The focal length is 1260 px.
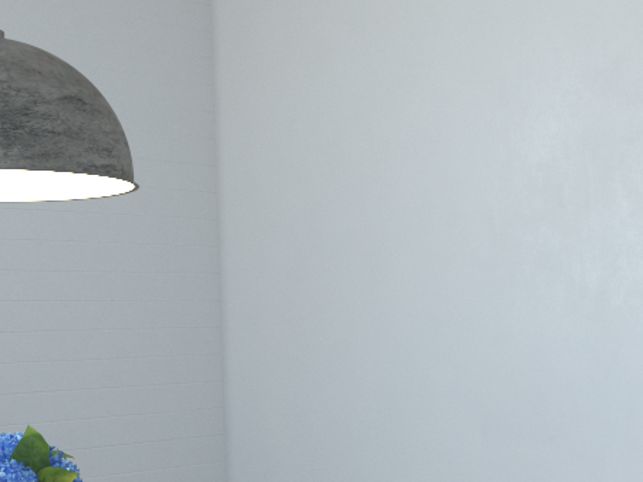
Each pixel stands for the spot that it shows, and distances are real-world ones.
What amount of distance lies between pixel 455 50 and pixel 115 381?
244 centimetres

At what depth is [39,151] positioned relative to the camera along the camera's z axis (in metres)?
2.52

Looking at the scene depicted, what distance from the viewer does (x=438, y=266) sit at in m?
5.82

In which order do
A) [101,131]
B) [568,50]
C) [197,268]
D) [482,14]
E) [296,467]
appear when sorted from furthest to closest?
[197,268] > [296,467] > [482,14] > [568,50] > [101,131]

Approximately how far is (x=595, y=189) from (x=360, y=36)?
1.64 metres

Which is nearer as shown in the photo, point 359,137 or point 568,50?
point 568,50

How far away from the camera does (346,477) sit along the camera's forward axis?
6252 mm

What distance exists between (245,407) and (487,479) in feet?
5.75

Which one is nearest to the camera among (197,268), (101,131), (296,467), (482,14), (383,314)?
(101,131)

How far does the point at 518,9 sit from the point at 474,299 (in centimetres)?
129

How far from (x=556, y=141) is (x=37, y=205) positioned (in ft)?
8.57

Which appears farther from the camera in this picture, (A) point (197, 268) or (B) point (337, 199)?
(A) point (197, 268)

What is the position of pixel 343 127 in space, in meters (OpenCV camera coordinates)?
(0.11, -0.56, 6.33)

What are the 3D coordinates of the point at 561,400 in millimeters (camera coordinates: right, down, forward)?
(1014, 674, 5256)

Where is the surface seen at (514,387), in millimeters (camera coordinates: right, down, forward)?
(842, 640, 5453)

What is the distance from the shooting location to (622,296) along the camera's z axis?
504 centimetres

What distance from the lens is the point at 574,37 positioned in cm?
527

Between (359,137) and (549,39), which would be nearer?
(549,39)

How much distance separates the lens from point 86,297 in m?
6.52

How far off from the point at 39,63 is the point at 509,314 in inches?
127

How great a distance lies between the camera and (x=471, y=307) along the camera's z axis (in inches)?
223

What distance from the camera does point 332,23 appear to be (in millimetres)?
6414

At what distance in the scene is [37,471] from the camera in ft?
8.94
